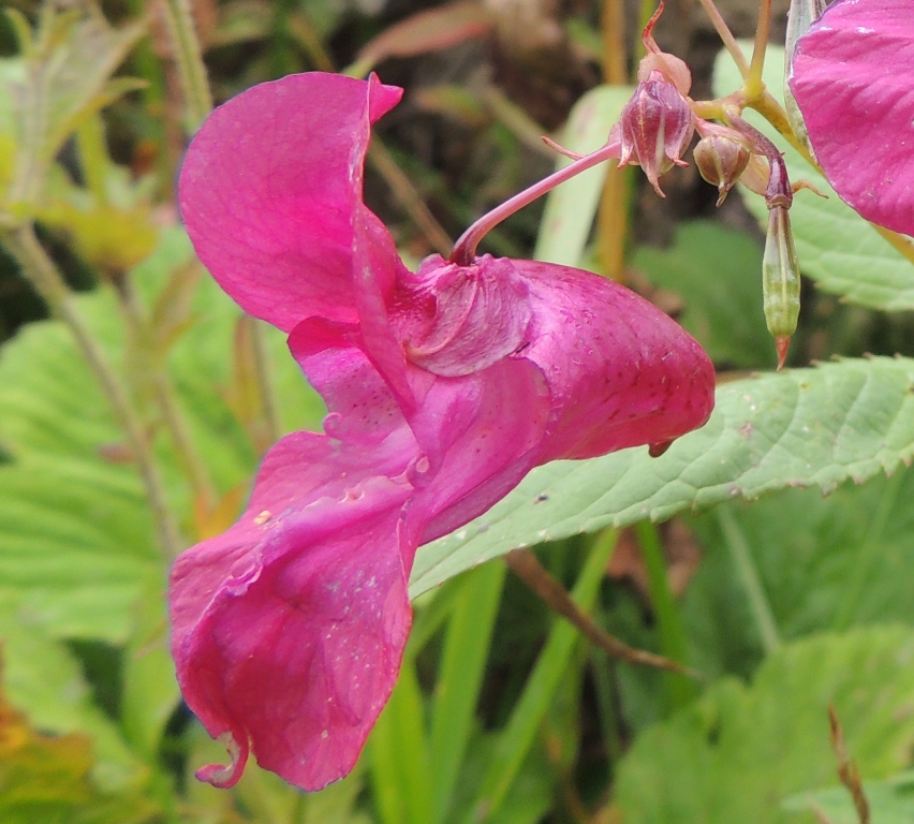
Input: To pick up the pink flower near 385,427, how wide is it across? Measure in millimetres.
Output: Looks like 28 millimetres.
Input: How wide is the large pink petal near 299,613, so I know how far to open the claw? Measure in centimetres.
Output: Just about 1.2 centimetres.
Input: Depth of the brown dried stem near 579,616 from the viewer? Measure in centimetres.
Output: Maybe 12.5 centimetres.
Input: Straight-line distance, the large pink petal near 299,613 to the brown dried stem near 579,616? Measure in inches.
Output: 1.8 inches
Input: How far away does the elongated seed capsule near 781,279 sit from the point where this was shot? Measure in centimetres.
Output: It's roughly 8.2 centimetres from the lens.
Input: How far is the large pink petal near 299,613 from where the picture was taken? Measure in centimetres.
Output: It's about 8.2 centimetres away.
